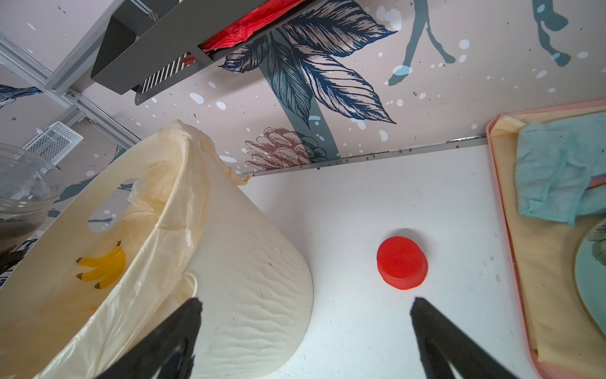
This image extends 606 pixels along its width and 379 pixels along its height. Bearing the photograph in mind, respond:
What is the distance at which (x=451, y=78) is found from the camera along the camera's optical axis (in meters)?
0.358

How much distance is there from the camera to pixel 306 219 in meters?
0.472

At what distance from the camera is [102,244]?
30.9 centimetres

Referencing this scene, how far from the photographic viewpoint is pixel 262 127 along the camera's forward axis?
1.798ft

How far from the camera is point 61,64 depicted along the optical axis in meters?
0.479

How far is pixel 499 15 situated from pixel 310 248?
1.430 ft

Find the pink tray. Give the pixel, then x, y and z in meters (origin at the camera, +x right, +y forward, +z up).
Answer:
(499, 196), at (0.295, 0.322, -0.013)

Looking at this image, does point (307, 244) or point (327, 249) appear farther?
point (307, 244)

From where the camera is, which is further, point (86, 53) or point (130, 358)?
point (86, 53)

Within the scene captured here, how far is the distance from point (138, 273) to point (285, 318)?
0.210m

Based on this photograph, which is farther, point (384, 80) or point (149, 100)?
point (149, 100)

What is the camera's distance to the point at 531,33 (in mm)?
288

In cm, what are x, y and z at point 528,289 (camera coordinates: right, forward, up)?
(26.3, 24.9, -11.2)

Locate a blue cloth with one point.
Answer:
[557,171]

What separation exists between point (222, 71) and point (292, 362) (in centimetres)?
52.3

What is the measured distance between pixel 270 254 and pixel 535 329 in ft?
0.992

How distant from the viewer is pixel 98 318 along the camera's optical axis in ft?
0.405

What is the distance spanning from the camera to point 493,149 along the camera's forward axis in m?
0.361

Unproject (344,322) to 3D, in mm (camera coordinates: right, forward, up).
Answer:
(63, 332, -197)
